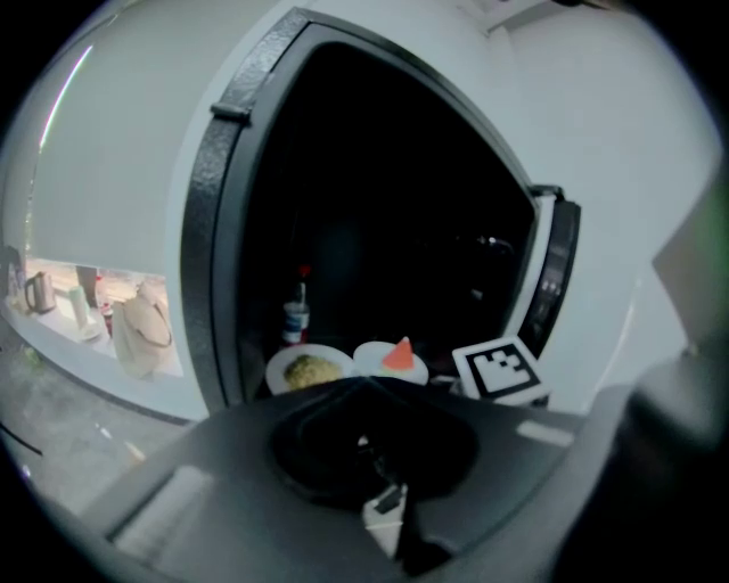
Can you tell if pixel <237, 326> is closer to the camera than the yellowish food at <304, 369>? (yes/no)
yes
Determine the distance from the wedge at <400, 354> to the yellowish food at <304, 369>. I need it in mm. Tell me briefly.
Straight line: 164 mm.
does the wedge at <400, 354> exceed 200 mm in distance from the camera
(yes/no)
yes
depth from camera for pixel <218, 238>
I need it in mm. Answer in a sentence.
It's about 65 mm away.
